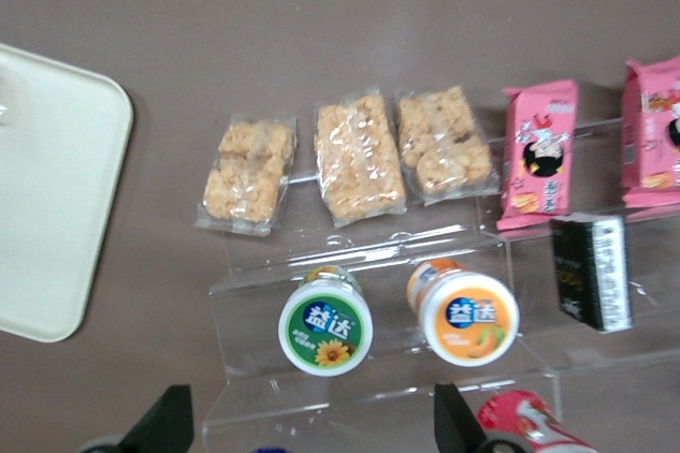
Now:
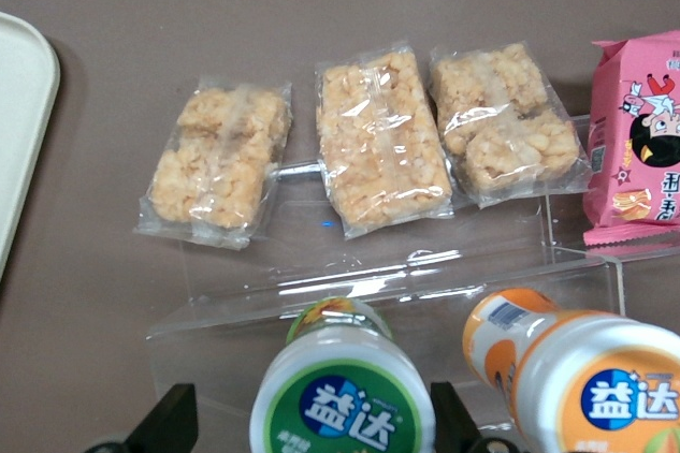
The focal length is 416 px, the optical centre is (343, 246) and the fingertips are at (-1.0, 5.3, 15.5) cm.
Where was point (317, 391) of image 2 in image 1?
[311, 309]
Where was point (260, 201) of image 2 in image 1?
[277, 203]
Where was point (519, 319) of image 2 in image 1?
[431, 276]
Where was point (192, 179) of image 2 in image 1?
[231, 190]
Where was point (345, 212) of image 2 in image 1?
[334, 209]
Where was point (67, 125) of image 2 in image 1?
[138, 149]
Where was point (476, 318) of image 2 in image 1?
[414, 277]
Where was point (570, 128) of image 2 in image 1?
[486, 150]
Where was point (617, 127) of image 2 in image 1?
[514, 151]
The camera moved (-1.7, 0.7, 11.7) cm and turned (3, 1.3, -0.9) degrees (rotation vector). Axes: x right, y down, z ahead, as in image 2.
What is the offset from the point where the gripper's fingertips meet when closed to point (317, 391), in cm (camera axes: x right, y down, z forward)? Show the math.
In image 1: (311, 309)
Lens distortion: small
Without the rotation = (311, 309) rotated by (-3, -1.3, 0.9) degrees = (300, 331)
Disparity in y = 331 - 391 = -60 px
Pixels from centre = 331 - 246 = 85 px
Depth = (focal length * move down - pixels from centre * move ahead) / disparity = (416 * 0.7 - 85 * 11.7) / (-60) = (291.2 - 994.5) / (-60) = -703.3 / (-60) = 11.7 cm
Right of the camera = (x - centre x) * depth / focal length = (317 - 343) * 11.7 / 416 = -0.7 cm
Down from the camera = (y - centre y) * depth / focal length = (391 - 246) * 11.7 / 416 = 4.1 cm
From the fingertips = (right, down, depth) - fingertips = (-0.7, 4.1, 11.7) - (-1.0, 5.3, 15.5) = (0.3, -1.2, -3.8) cm
Is that point where the fingertips would close? maybe
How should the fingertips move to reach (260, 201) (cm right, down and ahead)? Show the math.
In image 1: (277, 203)
Lens distortion: small
Without the rotation = (277, 203) rotated by (-3, -1.3, 0.9) degrees = (268, 224)
Disparity in y = 224 - 201 = 23 px
Pixels from centre = 224 - 246 = -22 px
Depth = (focal length * move down - pixels from centre * move ahead) / disparity = (416 * 0.7 - (-22) * 11.7) / 23 = (291.2 - (-257.4)) / 23 = 548.6 / 23 = 23.9 cm
Right of the camera = (x - centre x) * depth / focal length = (260 - 343) * 23.9 / 416 = -4.8 cm
Down from the camera = (y - centre y) * depth / focal length = (201 - 246) * 23.9 / 416 = -2.6 cm
From the fingertips = (right, down, depth) - fingertips = (-4.8, -2.6, 23.9) - (-1.0, 5.3, 15.5) = (-3.8, -7.9, 8.4) cm
Is that point where the fingertips would close? no
